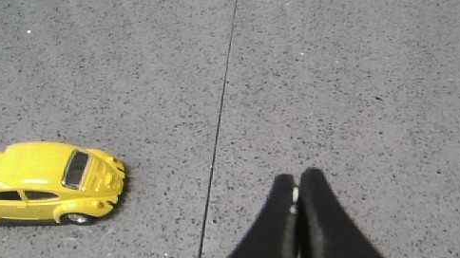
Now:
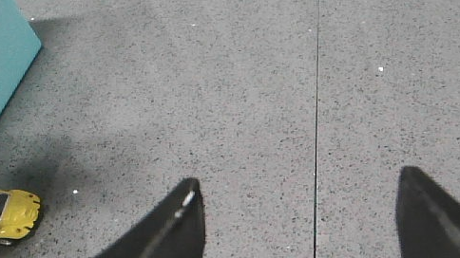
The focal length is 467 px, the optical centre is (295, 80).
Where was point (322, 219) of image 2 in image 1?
[214, 220]
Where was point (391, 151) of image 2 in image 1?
[304, 143]
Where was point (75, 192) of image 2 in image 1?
out of view
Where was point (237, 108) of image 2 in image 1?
[126, 86]
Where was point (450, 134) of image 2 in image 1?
[372, 127]
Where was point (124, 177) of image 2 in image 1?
out of view
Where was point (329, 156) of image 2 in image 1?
[231, 145]
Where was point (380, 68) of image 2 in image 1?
[301, 53]
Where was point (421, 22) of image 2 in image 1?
[350, 9]
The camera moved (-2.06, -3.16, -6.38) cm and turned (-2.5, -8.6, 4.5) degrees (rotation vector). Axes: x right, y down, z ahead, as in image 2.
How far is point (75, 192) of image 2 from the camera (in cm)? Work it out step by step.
Same point in image 1: out of view, so can't triangulate
Depth ≈ 43.2 cm
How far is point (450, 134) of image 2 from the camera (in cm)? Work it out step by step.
Same point in image 1: (372, 127)
Lens distortion: small
With the camera's turn undone = (372, 127) rotated by (2.5, 8.6, -4.5) degrees = (449, 99)
Disparity in y = 99 - 134 = -35 px
Pixels from centre = 99 - 80 = 19 px
Depth = (focal length · move down - pixels from centre · move ahead) / disparity = (467 · (-3.16) - 19 · (-6.38)) / (-35) = (-1475.72 - (-121.22)) / (-35) = -1354.5 / (-35) = 38.7 cm
